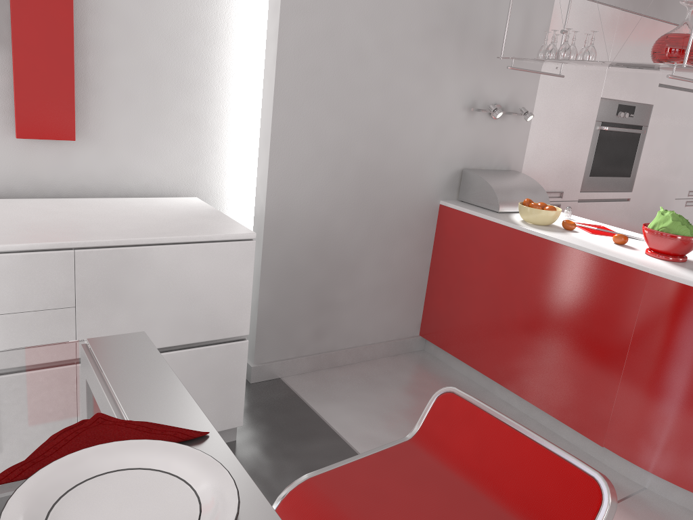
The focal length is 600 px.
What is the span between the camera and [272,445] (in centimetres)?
242

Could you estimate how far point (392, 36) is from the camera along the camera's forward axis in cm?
276

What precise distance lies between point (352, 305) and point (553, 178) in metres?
1.56

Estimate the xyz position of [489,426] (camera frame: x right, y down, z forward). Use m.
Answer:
(0.27, 0.32, 1.15)

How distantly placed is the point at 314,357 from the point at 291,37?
153 centimetres

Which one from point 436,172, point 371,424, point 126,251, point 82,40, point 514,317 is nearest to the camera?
point 126,251

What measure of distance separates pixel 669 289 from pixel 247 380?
1874mm

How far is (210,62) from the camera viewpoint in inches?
101

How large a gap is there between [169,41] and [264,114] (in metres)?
0.47

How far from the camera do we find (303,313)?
2.96 m

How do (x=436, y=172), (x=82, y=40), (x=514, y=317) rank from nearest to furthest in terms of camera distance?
(x=82, y=40), (x=514, y=317), (x=436, y=172)

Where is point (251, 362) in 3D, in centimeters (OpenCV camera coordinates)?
(-46, 49, 290)

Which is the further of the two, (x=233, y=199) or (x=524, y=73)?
(x=524, y=73)

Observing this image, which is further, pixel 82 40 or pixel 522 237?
pixel 522 237

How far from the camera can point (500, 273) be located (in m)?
2.92

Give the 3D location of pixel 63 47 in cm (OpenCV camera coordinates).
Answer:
(-103, -77, 219)

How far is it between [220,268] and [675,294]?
167 cm

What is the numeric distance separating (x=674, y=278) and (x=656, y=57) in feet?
3.01

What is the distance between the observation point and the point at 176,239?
1985 millimetres

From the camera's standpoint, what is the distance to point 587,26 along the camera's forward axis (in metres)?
3.47

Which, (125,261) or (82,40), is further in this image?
(82,40)

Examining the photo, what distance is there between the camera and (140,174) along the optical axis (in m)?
2.53

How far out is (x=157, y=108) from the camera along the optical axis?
2.49 metres
